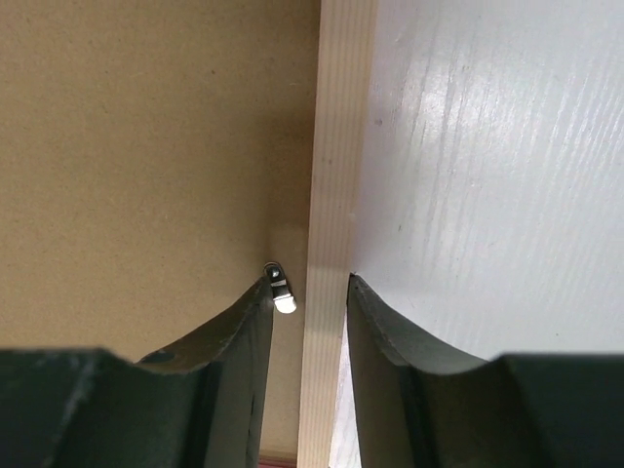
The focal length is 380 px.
The depth at the spot at (x=324, y=190) is 13.6 centimetres.
Of the two, the spot at (x=89, y=240) and the spot at (x=29, y=73), the one nearest the camera is the spot at (x=29, y=73).
The depth of the spot at (x=495, y=108) is 13.4 centimetres.
The distance between the lens and the spot at (x=570, y=49) is 12.6 centimetres.
The distance between the lens and the spot at (x=476, y=60) is 12.9 centimetres.
Along the camera's viewing axis, the spot at (x=431, y=105) is 13.5 centimetres out.
